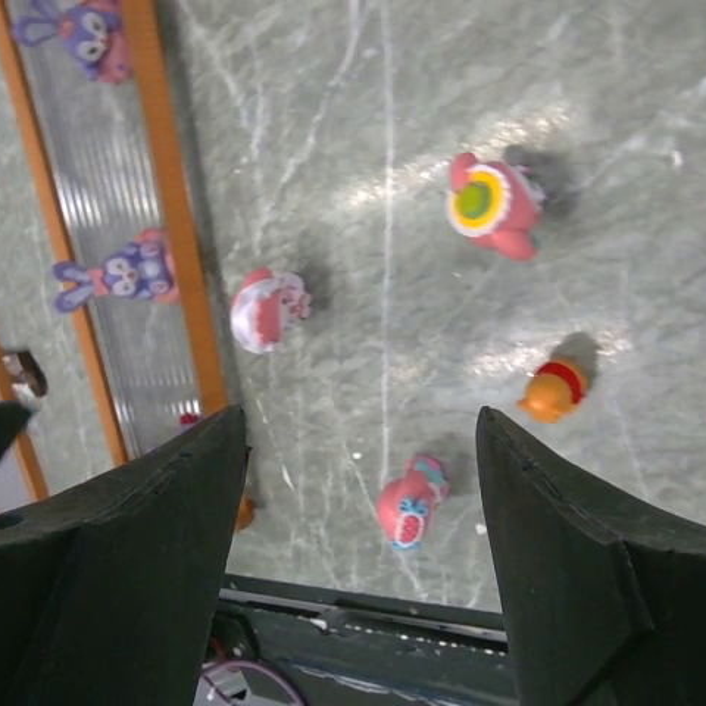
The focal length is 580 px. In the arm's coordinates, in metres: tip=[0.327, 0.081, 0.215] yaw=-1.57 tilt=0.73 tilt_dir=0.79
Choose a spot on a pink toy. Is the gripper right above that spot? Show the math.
Pink toy: at (409, 505)
Going straight down, the gripper lands at: (579, 261)
Gap right in the picture ~ -0.072 m
Gap up in the picture ~ -0.155 m
Picture right, in the arm's axes = (cos(yaw), sin(yaw)) = (cos(-1.57), sin(-1.57)) = (0.001, -1.000)
Picture up, in the arm's axes = (-sin(yaw), cos(yaw)) = (1.000, 0.001)
Move = gap right * picture right + gap up * picture up = -0.072 * (0.001, -1.000) + (-0.155) * (1.000, 0.001) = (-0.155, 0.072) m
Target = tip + move = (0.327, 0.081) + (-0.155, 0.072) = (0.172, 0.153) m
Length of the move = sqrt((-0.155)**2 + 0.072**2) = 0.171 m
Lined up (within 0.02 m)? 0.171 >= 0.02, so no
